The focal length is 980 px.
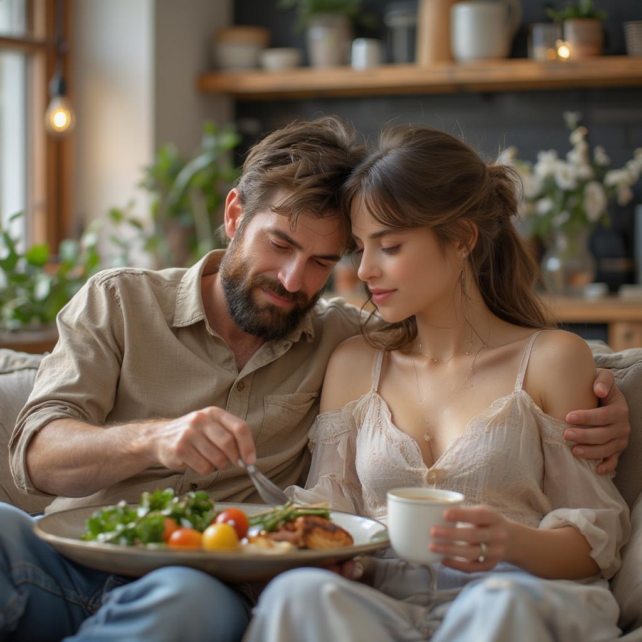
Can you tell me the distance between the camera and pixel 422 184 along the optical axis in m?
1.87

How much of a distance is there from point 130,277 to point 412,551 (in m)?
1.01

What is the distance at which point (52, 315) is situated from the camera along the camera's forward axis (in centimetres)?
353

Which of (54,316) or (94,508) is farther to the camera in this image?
(54,316)

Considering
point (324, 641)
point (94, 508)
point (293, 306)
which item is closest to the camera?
point (324, 641)

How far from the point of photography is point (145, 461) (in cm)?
174

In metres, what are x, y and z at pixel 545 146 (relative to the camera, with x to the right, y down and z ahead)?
(1.06, -0.83, 4.66)

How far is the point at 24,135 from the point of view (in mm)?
4527

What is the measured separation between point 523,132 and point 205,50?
161 cm

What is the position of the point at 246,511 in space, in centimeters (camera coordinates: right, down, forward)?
(-13, 35, 179)

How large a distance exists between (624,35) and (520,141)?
654mm

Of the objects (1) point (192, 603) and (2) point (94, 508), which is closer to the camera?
(1) point (192, 603)

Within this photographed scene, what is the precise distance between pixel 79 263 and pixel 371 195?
2409 millimetres

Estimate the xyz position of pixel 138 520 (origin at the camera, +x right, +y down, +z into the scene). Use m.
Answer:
(-0.28, 0.31, 1.51)

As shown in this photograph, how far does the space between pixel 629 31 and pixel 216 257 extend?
2729 mm

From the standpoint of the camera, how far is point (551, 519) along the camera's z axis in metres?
1.68

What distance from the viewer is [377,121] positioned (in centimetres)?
488

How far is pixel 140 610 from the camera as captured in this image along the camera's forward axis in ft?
4.54

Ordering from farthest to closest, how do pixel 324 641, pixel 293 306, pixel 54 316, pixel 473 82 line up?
pixel 473 82, pixel 54 316, pixel 293 306, pixel 324 641

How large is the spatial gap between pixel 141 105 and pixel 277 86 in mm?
656

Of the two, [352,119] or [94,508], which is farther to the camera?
[352,119]

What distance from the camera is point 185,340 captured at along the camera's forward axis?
2113 millimetres

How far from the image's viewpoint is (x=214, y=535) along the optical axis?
144 centimetres
